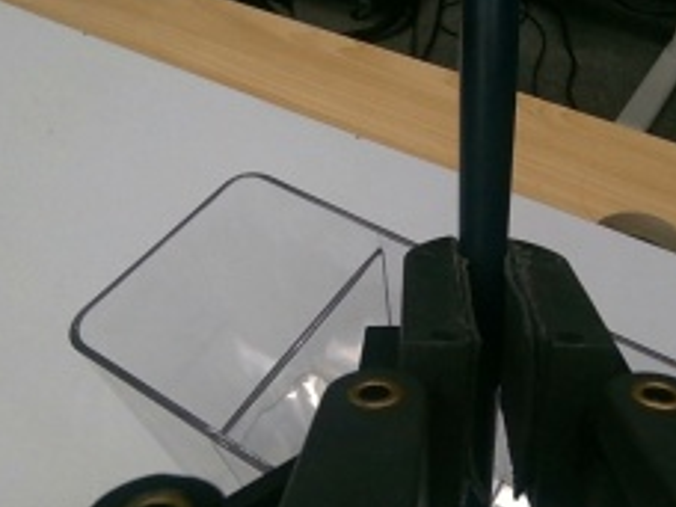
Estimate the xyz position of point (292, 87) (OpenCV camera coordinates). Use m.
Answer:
(-0.026, -0.100, 0.400)

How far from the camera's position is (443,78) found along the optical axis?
0.39m

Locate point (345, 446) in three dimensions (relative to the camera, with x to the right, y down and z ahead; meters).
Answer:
(0.001, 0.018, 0.061)

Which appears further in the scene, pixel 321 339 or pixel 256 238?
pixel 256 238

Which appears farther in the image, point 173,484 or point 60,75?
point 60,75

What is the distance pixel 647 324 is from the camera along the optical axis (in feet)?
0.79

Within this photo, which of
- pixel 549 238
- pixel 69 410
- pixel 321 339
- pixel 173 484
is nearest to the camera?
pixel 173 484

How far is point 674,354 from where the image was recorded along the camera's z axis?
23.1cm

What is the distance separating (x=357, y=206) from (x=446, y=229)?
1.73 inches

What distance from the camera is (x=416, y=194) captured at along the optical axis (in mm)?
304

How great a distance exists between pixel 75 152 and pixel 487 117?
1.018 feet

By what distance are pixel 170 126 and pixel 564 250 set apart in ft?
0.70

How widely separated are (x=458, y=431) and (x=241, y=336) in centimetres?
12.2

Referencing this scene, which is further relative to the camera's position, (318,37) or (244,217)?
(318,37)

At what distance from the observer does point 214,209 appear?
0.548ft

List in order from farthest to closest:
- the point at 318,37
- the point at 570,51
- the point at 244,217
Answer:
the point at 570,51, the point at 318,37, the point at 244,217

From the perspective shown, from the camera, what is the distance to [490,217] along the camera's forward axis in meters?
0.08

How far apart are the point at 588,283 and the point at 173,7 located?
13.89 inches

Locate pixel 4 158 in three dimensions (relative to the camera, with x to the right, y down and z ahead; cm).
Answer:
(-16.5, -4.7, 35.1)

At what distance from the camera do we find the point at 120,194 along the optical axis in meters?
0.33

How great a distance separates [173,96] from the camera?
373mm

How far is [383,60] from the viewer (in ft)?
1.35

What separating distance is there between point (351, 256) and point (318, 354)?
29 mm
